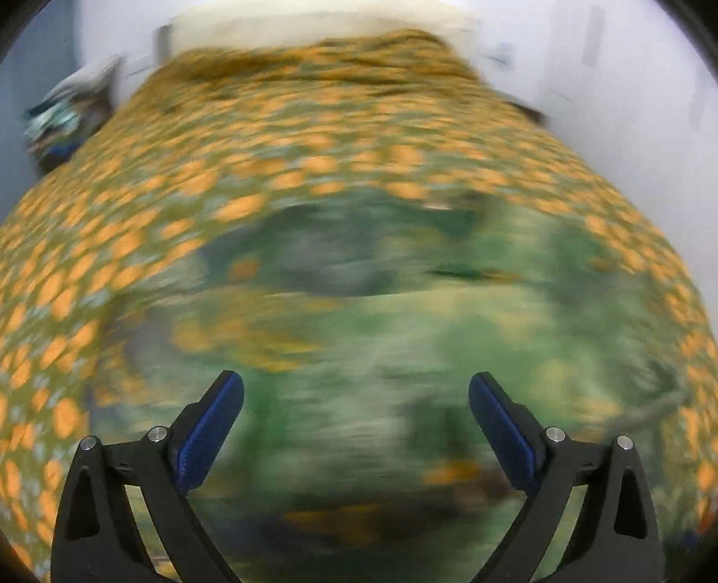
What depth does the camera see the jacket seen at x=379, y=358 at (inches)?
6.9 in
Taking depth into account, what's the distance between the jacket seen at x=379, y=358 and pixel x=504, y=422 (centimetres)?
10.1 cm
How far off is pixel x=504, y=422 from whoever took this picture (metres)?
0.081 m
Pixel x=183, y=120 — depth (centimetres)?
59.2 cm
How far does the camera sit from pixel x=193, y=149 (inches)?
17.5 in
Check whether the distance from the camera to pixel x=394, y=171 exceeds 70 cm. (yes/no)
No
